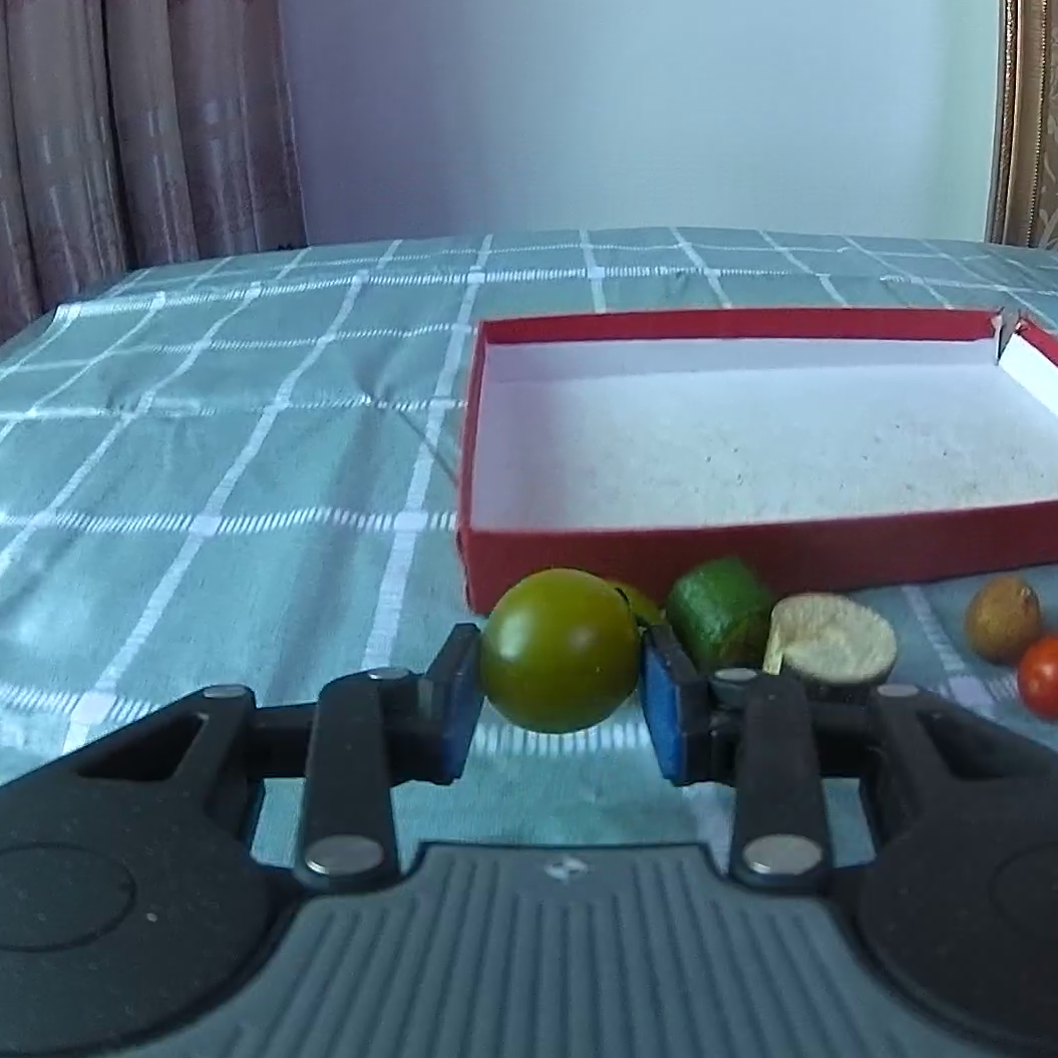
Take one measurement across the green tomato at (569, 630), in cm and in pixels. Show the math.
Physical size ≈ 3.4 cm
Opposite edges: (530, 731), (592, 574)
Size in pixels = √((592 - 530)² + (731 - 574)²) = 169 px
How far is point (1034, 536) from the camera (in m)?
0.235
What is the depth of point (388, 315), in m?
0.497
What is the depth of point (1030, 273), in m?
0.634
